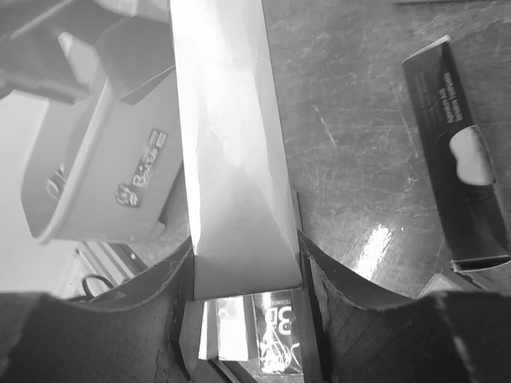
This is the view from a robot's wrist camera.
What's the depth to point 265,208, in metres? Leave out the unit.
0.112
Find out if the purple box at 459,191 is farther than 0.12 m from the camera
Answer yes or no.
Yes.
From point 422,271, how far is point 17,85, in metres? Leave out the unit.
0.335
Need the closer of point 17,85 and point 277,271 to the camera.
point 277,271
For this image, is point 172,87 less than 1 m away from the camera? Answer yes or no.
Yes.
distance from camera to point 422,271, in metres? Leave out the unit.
0.287
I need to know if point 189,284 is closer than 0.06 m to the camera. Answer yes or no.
No.
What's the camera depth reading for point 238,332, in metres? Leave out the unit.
0.351
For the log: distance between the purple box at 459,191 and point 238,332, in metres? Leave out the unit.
0.262
